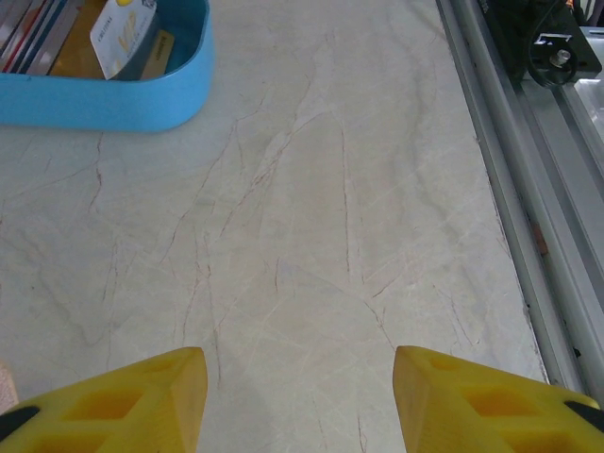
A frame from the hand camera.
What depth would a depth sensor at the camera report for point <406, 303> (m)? 0.191 metres
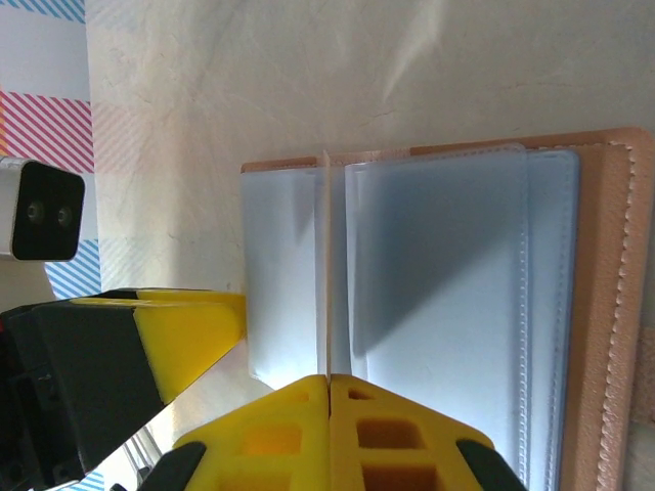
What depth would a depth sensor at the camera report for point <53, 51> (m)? 0.461 metres
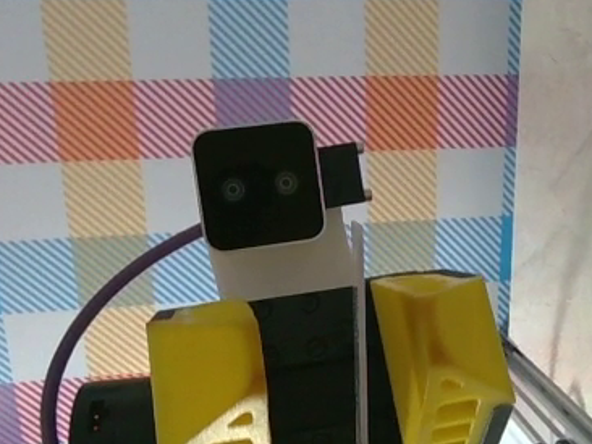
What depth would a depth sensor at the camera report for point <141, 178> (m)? 0.750 metres
